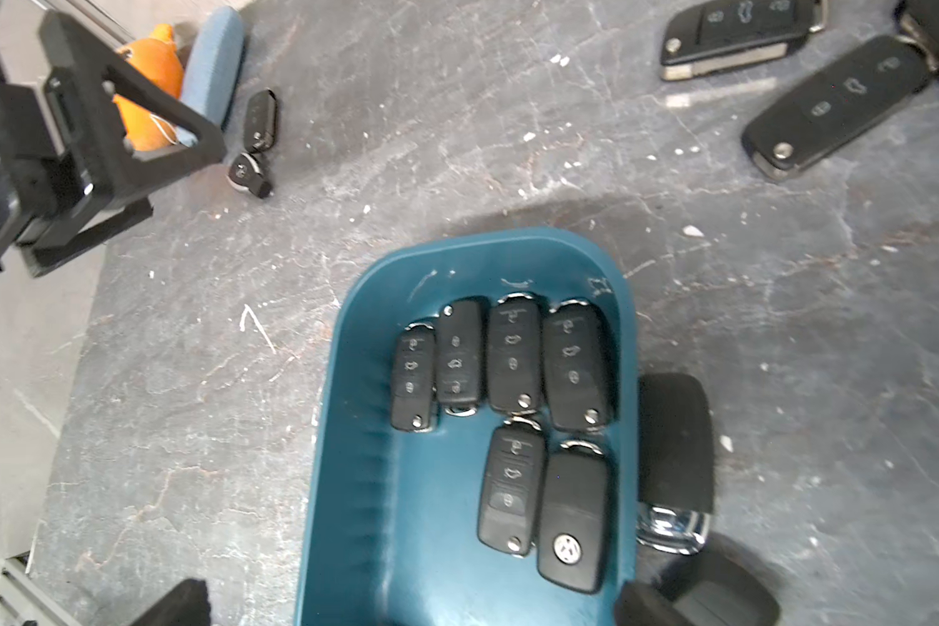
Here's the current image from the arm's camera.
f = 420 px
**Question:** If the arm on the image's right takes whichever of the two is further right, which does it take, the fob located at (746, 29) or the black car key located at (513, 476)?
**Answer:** The fob

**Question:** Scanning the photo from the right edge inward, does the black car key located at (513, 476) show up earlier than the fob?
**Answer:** No

